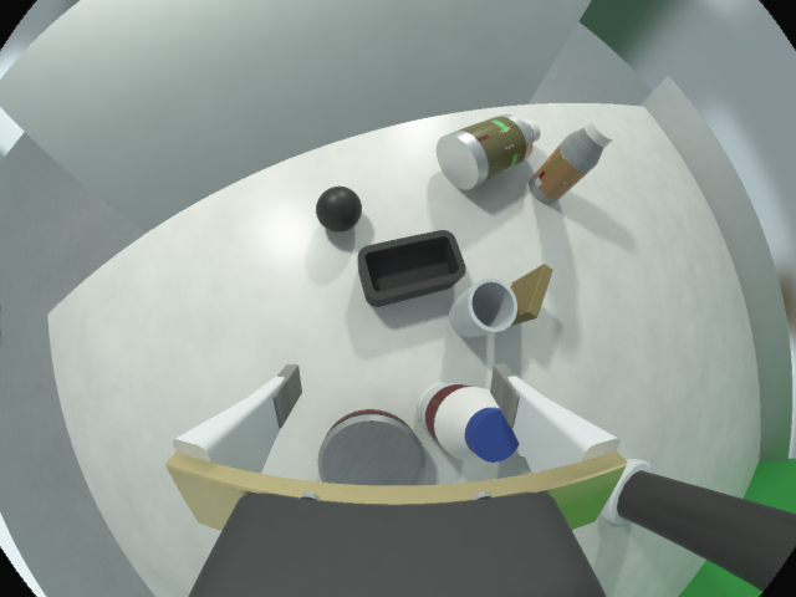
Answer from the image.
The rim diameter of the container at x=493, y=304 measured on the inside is 1.4 inches.
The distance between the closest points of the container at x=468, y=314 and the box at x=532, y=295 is 0.3 inches.
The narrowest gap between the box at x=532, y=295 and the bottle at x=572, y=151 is 4.7 inches.
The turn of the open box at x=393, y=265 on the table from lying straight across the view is 16 deg.
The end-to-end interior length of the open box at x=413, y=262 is 3.0 inches.
